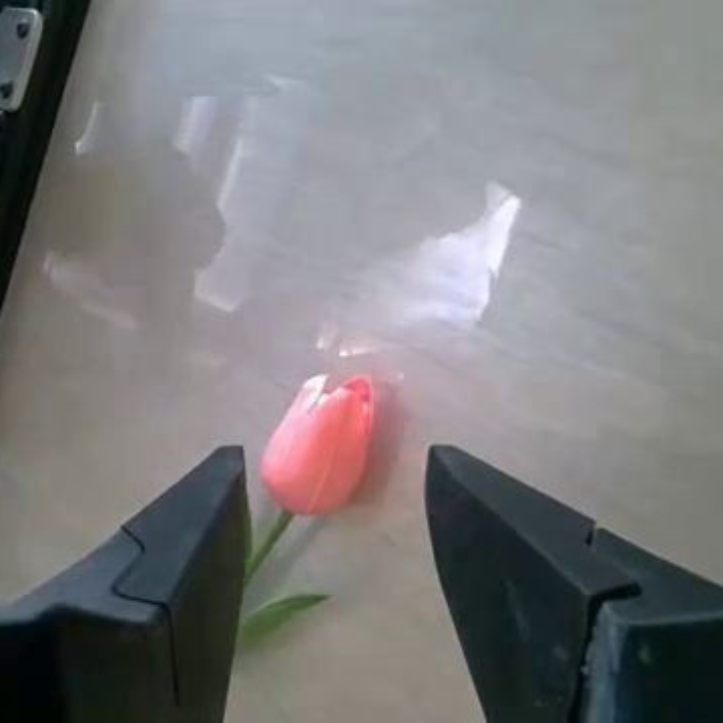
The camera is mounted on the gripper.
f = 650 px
Based on this camera view, which vertical direction (down or up) decreases the gripper's distance from the green leaf seen at (264, 621)?
Down

On which side of the gripper's jaws does the stem seen at (268, 543) appear in the photo, left or right?
Left

As pictured, is the green leaf seen at (264, 621) to the right or the left of the gripper fingers?
Left

